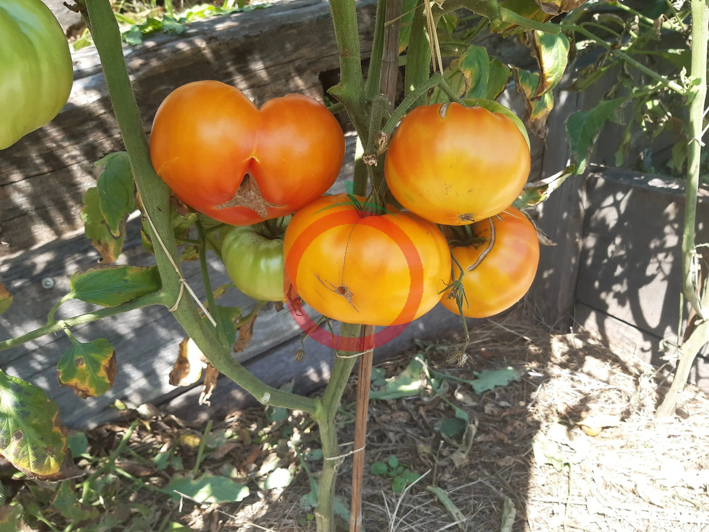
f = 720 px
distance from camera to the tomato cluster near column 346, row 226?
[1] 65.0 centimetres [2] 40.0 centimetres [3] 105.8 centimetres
2
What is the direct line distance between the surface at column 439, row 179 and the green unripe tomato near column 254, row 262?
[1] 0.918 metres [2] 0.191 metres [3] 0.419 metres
2
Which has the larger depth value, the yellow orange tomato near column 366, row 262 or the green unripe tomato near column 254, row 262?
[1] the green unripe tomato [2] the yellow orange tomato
1
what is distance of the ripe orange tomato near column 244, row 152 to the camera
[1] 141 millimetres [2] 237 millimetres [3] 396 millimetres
3
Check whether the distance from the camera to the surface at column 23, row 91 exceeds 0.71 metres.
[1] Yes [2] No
2
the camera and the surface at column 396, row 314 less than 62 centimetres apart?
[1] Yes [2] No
1
